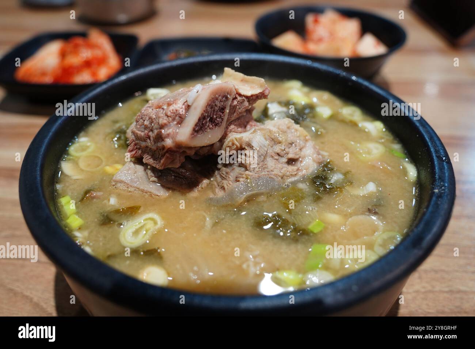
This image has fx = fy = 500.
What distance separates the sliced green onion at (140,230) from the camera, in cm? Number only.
19.4
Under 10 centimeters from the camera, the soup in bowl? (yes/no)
No.
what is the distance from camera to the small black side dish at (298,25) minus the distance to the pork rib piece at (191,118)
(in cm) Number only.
24.3
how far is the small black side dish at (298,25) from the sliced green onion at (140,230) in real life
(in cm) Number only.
30.2
